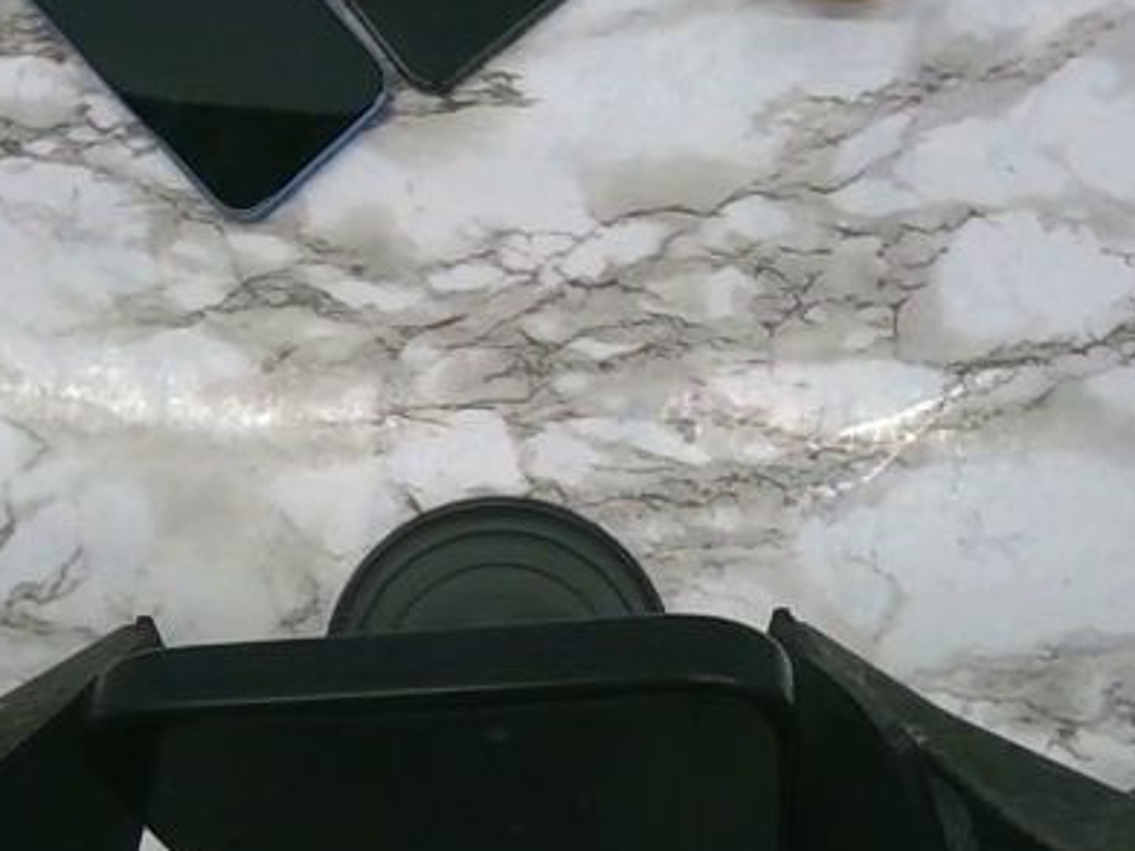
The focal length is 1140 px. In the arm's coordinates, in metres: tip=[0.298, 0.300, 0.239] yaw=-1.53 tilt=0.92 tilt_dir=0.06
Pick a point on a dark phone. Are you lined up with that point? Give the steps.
Dark phone: pixel (219, 42)
Spot straight below the gripper: (463, 656)
Error right in the picture ≈ -0.090 m
Error up in the picture ≈ 0.177 m
Picture right, in the arm's axes = (cos(yaw), sin(yaw)) = (cos(-1.53), sin(-1.53)) = (0.041, -0.999)
Picture up, in the arm's axes = (-sin(yaw), cos(yaw)) = (0.999, 0.041)
Move = error right × picture right + error up × picture up = -0.090 × (0.041, -0.999) + 0.177 × (0.999, 0.041) = (0.173, 0.097) m
Goal = tip + move = (0.298, 0.300) + (0.173, 0.097) = (0.471, 0.397) m
Distance to move = √(0.173² + 0.097²) = 0.198 m
Lined up (within 0.02 m)? 0.198 ≥ 0.02, so no
